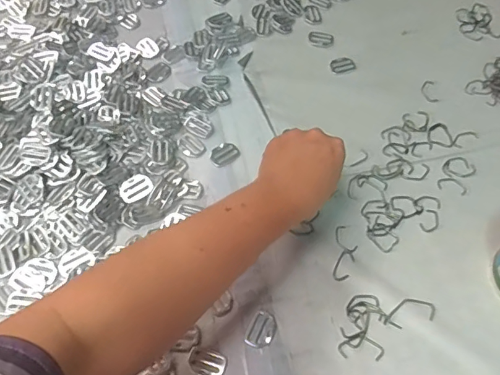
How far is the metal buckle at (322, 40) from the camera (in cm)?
62.1
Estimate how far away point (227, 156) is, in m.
0.52
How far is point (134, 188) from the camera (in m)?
0.49
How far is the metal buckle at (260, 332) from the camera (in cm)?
42.8
